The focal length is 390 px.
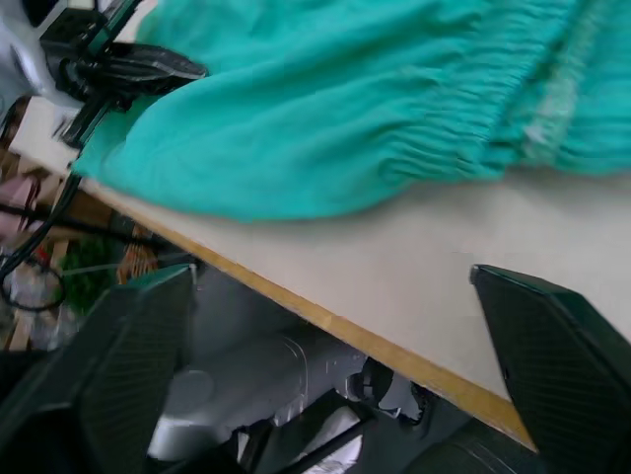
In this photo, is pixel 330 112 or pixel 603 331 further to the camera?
pixel 330 112

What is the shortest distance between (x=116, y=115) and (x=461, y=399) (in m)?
0.29

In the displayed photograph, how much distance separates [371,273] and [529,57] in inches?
3.32

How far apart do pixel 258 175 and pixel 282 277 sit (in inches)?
1.93

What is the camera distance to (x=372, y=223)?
149 millimetres

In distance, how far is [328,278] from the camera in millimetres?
161

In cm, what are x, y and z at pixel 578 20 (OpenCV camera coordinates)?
(7.0, -5.7, 10.1)

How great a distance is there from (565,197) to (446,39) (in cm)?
6.3

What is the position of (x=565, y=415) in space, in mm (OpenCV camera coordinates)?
(43, 31, 66)

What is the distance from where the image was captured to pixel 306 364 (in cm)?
43.8

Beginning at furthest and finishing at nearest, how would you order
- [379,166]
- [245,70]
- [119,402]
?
[245,70] > [379,166] > [119,402]

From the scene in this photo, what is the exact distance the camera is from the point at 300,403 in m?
0.43

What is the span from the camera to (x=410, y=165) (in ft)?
0.41

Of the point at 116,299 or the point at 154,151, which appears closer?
the point at 116,299

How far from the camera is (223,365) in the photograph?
0.38m

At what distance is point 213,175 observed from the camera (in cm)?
20.2

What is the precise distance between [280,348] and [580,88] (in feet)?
1.25

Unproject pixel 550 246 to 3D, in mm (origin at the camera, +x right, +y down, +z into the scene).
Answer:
(65, 3, 106)

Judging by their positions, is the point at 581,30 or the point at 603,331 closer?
the point at 603,331

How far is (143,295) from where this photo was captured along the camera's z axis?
7.4 cm

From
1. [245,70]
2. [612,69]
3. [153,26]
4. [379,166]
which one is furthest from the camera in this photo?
[153,26]

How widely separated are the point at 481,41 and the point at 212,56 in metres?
0.18

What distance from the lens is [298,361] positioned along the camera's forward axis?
1.410 feet
